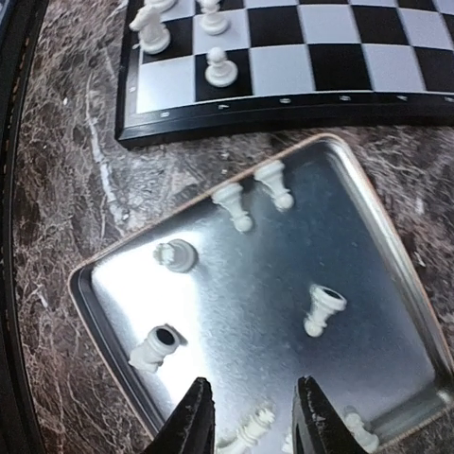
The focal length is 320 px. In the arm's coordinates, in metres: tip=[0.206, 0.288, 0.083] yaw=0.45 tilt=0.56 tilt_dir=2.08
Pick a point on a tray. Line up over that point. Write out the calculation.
Tray: pixel (379, 361)
Going straight down, the gripper lands at: (259, 342)
Error right in the picture ≈ 0.066 m
Error up in the picture ≈ -0.014 m
Picture right, in the arm's axes = (cos(yaw), sin(yaw)) = (cos(0.45), sin(0.45)) = (0.900, 0.435)
Picture up, in the arm's axes = (-sin(yaw), cos(yaw)) = (-0.435, 0.900)
Move = error right × picture right + error up × picture up = 0.066 × (0.900, 0.435) + (-0.014) × (-0.435, 0.900) = (0.065, 0.016) m
New position = tip + move = (0.206, 0.288) + (0.065, 0.016) = (0.271, 0.304) m
Distance to move = √(0.065² + 0.016²) = 0.067 m
Lined up before the move (within 0.02 m)? 0.067 ≥ 0.02, so no
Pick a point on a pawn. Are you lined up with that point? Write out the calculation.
Pawn: pixel (221, 71)
Going straight down, the gripper lands at: (259, 342)
Error right in the picture ≈ -0.017 m
Error up in the picture ≈ 0.137 m
Picture right, in the arm's axes = (cos(yaw), sin(yaw)) = (cos(0.45), sin(0.45)) = (0.900, 0.435)
Picture up, in the arm's axes = (-sin(yaw), cos(yaw)) = (-0.435, 0.900)
Move = error right × picture right + error up × picture up = -0.017 × (0.900, 0.435) + 0.137 × (-0.435, 0.900) = (-0.075, 0.116) m
New position = tip + move = (0.206, 0.288) + (-0.075, 0.116) = (0.131, 0.404) m
Distance to move = √((-0.075)² + 0.116²) = 0.138 m
Lined up (within 0.02 m)? 0.138 ≥ 0.02, so no
